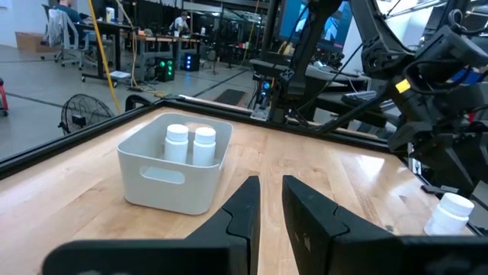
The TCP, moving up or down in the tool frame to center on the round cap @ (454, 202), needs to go 16 centimetres down.
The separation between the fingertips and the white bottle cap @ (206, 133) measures 34 centimetres.
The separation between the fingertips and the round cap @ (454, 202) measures 40 centimetres.
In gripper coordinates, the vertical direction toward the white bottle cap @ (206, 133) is down.
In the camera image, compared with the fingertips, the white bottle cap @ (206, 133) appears higher.
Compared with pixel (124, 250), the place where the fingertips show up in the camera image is higher.
